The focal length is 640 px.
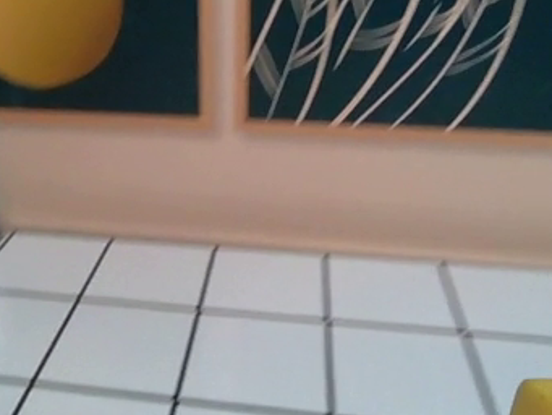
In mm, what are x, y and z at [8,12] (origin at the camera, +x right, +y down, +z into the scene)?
(-242, -178, 547)

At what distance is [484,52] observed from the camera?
0.546 meters

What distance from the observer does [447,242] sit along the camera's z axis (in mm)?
622

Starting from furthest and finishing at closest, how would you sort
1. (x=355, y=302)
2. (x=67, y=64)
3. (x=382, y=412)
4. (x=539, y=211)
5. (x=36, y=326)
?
(x=539, y=211)
(x=67, y=64)
(x=355, y=302)
(x=36, y=326)
(x=382, y=412)

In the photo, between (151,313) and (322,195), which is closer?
(151,313)

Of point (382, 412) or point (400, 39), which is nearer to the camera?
point (382, 412)

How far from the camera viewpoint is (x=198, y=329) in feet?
1.596

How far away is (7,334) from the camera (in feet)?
1.531

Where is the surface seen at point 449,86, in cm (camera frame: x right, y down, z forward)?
(14.4, -10.2, 56.0)

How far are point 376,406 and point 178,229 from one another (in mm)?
280

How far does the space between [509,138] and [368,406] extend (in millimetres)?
276

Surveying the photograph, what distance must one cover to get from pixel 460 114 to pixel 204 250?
0.253 metres

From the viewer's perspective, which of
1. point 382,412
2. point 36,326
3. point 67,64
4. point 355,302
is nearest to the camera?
point 382,412

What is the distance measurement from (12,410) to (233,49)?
33.8 cm

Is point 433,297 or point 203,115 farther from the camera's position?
point 203,115

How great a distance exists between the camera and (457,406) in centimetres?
43.6

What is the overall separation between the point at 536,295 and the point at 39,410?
1.298 ft

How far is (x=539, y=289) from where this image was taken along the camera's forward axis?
1.843ft

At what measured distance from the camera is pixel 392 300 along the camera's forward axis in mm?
537

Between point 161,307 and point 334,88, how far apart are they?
238mm

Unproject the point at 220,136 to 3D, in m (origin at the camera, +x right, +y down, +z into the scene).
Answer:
(-0.052, -0.065, 0.590)

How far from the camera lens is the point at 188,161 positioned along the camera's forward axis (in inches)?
23.73

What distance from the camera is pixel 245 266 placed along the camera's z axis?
1.871 feet
